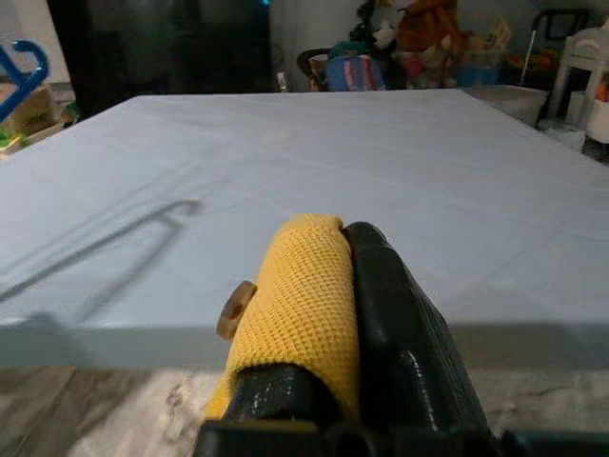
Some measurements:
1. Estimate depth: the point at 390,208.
34.7 centimetres.
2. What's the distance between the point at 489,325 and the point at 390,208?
14.7 centimetres.
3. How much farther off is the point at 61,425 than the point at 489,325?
69.6 centimetres.
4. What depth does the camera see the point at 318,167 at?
44.2 centimetres.
